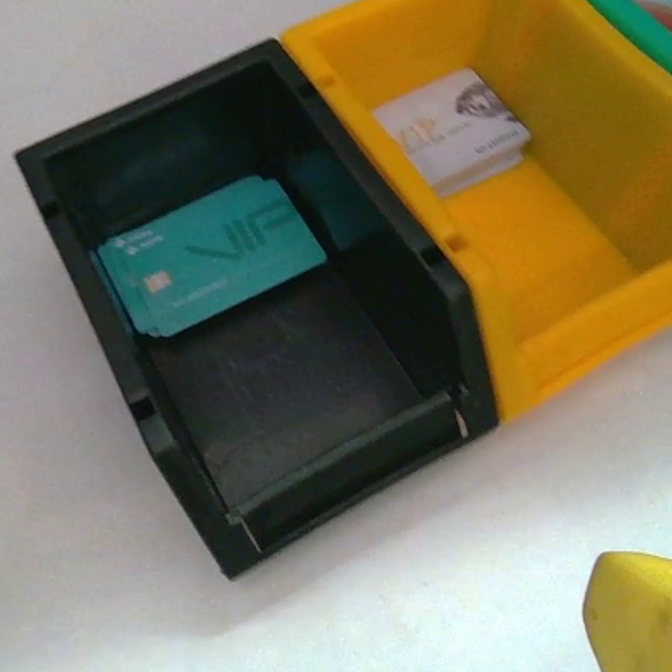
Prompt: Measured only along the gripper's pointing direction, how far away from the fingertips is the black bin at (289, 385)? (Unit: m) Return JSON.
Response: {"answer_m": 0.180}

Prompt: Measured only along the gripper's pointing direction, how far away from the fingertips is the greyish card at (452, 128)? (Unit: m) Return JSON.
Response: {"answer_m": 0.266}

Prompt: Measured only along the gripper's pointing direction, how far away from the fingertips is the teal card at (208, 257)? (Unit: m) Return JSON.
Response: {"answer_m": 0.220}

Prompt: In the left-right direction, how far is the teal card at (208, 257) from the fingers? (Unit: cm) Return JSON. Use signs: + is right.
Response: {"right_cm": -2.6}

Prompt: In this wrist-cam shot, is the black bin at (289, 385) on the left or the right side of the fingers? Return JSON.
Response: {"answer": "right"}

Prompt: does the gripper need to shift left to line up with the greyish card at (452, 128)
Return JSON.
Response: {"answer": false}

